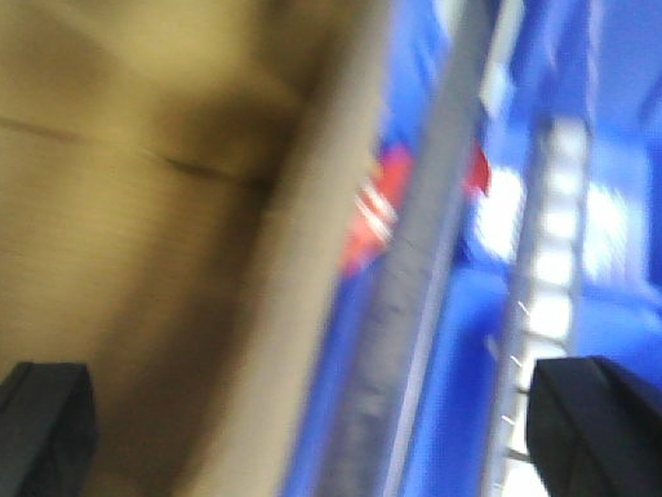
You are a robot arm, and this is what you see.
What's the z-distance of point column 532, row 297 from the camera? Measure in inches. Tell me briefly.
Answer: Seen from the camera, point column 532, row 297 lies at a depth of 16.6 in.
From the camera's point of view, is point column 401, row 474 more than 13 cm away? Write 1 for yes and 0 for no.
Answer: 1
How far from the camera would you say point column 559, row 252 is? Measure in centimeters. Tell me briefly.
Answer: Point column 559, row 252 has a depth from the camera of 44.8 cm.
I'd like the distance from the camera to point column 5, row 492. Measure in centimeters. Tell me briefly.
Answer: The depth of point column 5, row 492 is 7.8 cm.
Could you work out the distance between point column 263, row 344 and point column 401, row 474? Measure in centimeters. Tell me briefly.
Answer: Point column 263, row 344 and point column 401, row 474 sit about 17.7 cm from each other.
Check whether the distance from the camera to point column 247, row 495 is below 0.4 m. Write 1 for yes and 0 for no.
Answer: 1
